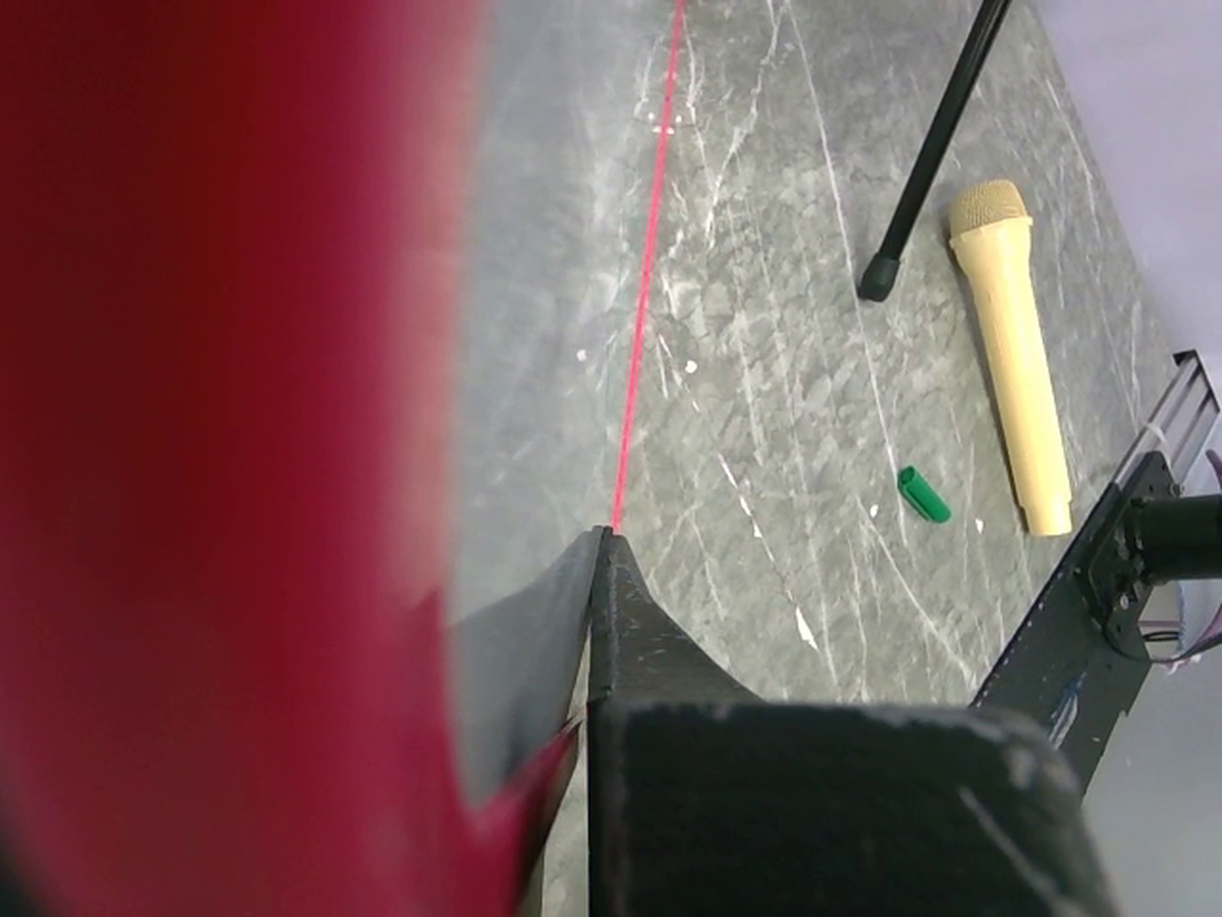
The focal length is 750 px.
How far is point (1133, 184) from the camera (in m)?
0.715
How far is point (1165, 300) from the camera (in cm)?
74.3
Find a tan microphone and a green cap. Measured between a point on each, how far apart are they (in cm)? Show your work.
Tan microphone: at (990, 224), depth ~ 47.0 cm
Green cap: at (913, 488), depth ~ 42.8 cm
Difference across the image ~ 17.9 cm
Depth difference = 47.0 - 42.8 = 4.2 cm
Distance = sqrt(difference across the image**2 + depth difference**2) = sqrt(17.9**2 + 4.2**2) = 18.4 cm
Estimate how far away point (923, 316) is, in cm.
47.2
